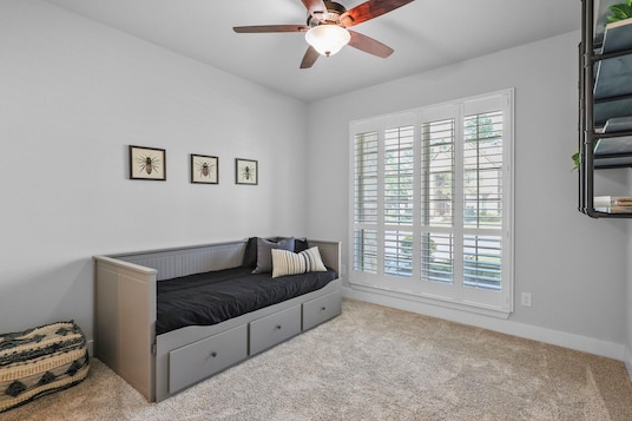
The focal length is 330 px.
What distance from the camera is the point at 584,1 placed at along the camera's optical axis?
133 centimetres

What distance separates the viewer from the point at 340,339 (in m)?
2.90

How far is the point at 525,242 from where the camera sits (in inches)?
112

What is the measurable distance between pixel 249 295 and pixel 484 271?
215 cm

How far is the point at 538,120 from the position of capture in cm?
275

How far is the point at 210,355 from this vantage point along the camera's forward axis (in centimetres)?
230

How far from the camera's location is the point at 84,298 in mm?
2642

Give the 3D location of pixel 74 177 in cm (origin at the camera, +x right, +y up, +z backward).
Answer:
(-180, 25, -258)

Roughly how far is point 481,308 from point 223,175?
2.93m

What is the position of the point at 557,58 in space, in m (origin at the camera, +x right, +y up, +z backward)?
(2.03, 1.28, -2.65)

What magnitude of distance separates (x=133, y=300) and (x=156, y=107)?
5.70 feet

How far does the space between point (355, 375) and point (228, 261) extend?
186 cm

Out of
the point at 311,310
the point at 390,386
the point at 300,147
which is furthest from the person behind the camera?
the point at 300,147

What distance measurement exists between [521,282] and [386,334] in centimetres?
130

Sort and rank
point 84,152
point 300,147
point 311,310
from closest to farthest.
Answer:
point 84,152, point 311,310, point 300,147

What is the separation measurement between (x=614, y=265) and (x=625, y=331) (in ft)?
1.60

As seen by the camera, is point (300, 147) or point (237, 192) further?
point (300, 147)

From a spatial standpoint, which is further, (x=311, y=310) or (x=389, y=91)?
(x=389, y=91)

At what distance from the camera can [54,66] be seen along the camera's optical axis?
2.48 metres

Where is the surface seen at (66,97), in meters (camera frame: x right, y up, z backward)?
(-1.83, 0.84, -2.54)

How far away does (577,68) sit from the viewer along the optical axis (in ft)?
8.39

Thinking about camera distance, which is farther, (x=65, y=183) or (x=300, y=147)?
(x=300, y=147)

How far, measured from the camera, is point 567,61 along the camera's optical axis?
8.51 ft
